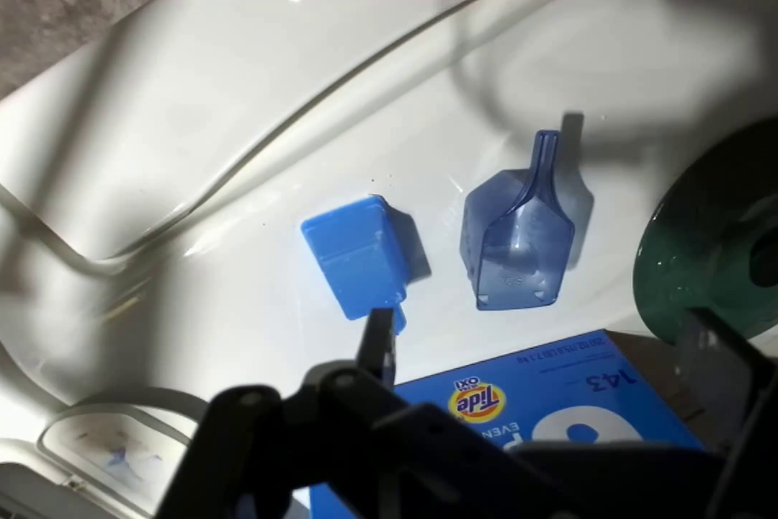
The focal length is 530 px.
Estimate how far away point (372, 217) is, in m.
0.368
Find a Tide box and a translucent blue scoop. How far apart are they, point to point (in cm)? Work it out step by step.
Tide box: at (562, 390), depth: about 44.1 cm
Translucent blue scoop: at (518, 228), depth: about 34.7 cm
Offset in the image plane: about 13.9 cm
Depth offset = 44.1 - 34.7 = 9.4 cm
Total distance = sqrt(offset in the image plane^2 + depth offset^2) = sqrt(13.9^2 + 9.4^2) = 16.8 cm
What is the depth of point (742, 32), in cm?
39.4
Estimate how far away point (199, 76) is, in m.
0.339
